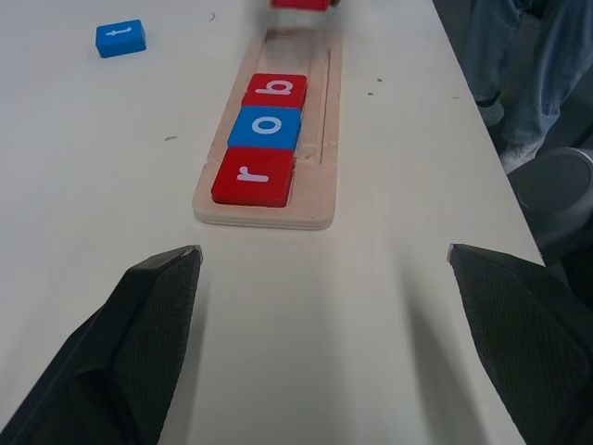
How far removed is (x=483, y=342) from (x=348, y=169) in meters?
0.105

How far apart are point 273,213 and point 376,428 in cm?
8.6

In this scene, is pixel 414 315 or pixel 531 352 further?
pixel 414 315

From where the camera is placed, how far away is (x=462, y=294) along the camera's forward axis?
9.9cm

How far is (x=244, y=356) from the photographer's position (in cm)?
12.2

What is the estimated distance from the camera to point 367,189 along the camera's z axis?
0.545 ft

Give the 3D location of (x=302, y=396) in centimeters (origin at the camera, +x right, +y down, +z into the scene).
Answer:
(0.2, 5.4, 11.4)

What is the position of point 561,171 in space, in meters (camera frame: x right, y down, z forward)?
(0.225, -0.044, 0.308)

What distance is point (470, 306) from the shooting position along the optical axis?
95 mm

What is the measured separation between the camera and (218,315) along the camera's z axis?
131mm

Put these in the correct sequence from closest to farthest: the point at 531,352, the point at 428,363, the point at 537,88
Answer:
the point at 531,352 < the point at 428,363 < the point at 537,88

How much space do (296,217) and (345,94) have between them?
100 mm

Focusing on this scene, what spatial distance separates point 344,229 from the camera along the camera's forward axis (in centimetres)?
15.3

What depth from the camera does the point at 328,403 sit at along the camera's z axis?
0.370 ft

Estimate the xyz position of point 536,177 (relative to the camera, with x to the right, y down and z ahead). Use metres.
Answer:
(0.214, -0.041, 0.322)

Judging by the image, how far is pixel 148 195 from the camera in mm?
169

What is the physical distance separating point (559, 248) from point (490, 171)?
0.203 meters

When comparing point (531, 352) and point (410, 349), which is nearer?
point (531, 352)

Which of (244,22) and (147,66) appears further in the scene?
(244,22)

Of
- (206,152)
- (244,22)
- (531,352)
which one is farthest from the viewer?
(244,22)

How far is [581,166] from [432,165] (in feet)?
0.689

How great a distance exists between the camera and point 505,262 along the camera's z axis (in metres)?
0.082

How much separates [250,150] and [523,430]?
0.458 feet
